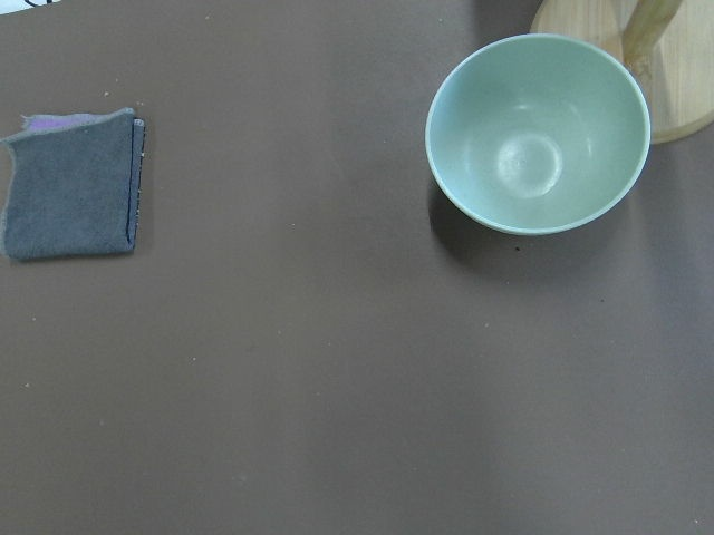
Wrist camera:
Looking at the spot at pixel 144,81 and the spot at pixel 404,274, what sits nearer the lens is the spot at pixel 404,274.
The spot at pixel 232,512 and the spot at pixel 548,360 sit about 25 cm from each other.
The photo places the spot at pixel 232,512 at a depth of 37 cm.
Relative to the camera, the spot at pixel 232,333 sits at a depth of 40 cm.
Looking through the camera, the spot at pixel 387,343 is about 37 cm away.
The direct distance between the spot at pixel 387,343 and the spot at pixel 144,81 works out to 32 cm.
